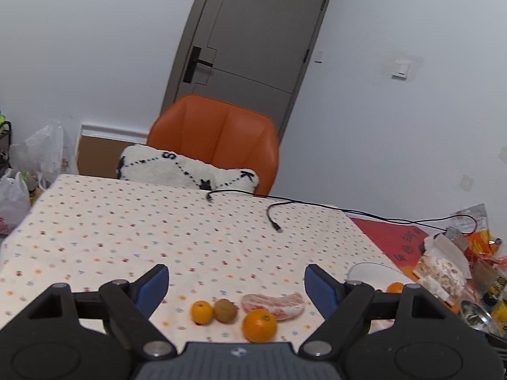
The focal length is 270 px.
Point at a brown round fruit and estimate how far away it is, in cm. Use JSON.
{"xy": [225, 310], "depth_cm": 28.0}
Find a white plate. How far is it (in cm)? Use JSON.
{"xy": [375, 274], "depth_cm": 42.5}
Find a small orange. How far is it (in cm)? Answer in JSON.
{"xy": [259, 325], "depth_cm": 26.3}
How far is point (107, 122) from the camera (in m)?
1.495
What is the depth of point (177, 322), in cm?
26.6
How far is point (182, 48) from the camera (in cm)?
142.0
